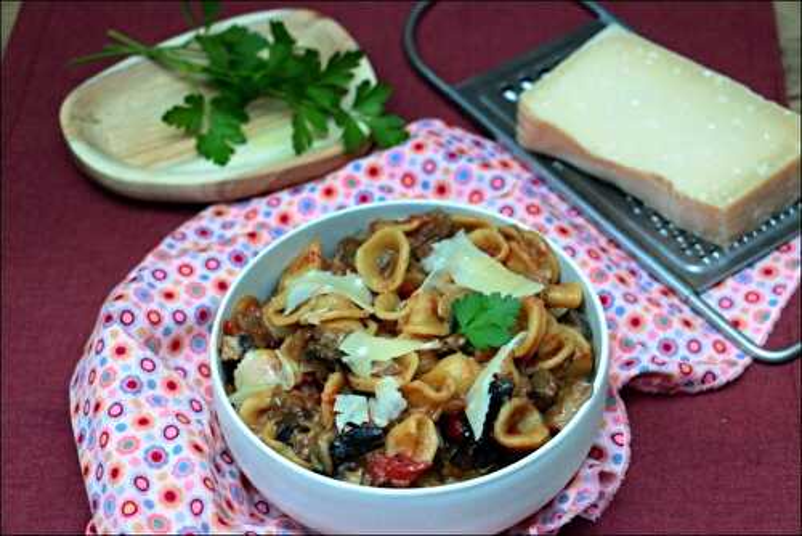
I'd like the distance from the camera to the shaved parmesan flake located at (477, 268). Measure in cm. 73.2 cm.
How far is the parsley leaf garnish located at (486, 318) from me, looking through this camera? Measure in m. 0.706 m.
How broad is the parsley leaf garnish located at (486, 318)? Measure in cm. 2.4 cm.
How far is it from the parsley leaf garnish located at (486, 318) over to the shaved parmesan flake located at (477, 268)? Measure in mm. 33 mm.
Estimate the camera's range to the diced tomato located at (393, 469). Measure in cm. 67.9 cm.
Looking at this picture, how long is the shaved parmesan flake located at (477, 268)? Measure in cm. 4.8 cm.
